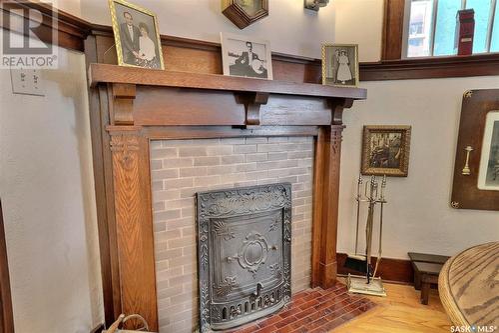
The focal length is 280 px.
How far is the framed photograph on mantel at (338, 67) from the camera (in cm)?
201.8
